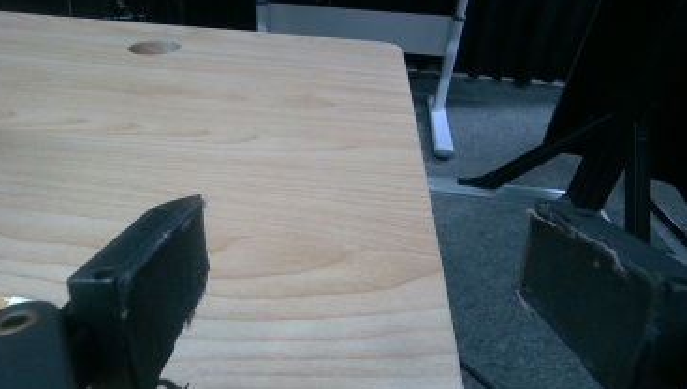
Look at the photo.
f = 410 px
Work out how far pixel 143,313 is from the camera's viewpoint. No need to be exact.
Roughly 7 centimeters.
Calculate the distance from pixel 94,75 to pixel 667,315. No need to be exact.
Just about 38 centimeters.
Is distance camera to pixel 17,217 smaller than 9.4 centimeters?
no
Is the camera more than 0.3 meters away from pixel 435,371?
no
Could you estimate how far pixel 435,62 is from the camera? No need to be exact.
Roughly 205 centimeters from the viewpoint.
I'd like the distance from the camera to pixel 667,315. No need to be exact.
Maybe 6 centimeters.
